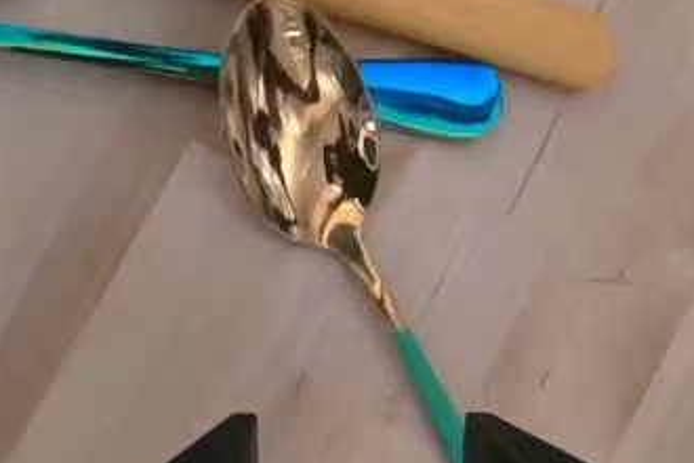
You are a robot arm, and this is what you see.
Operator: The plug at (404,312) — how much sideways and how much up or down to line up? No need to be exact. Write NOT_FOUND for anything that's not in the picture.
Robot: NOT_FOUND
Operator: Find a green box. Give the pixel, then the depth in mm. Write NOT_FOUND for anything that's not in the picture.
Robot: NOT_FOUND
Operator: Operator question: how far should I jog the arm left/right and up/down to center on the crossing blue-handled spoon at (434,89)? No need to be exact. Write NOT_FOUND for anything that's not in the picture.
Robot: 21 millimeters right; 54 millimeters up
